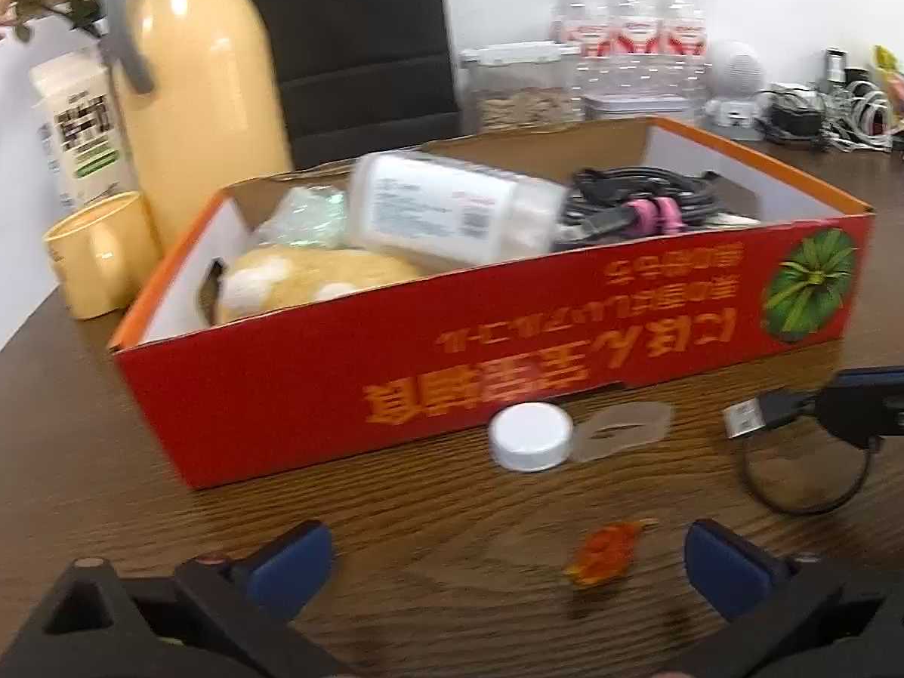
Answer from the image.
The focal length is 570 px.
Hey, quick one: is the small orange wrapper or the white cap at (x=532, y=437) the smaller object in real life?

small orange wrapper

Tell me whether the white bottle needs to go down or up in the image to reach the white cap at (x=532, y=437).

down

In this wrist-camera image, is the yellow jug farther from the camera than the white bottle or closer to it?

farther

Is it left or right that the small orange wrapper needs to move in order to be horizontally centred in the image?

left

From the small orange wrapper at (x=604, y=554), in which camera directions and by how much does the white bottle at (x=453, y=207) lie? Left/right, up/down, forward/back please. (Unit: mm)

49 to the left, 116 up, 46 forward

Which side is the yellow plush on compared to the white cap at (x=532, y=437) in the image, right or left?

left

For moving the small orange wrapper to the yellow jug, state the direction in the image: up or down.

up

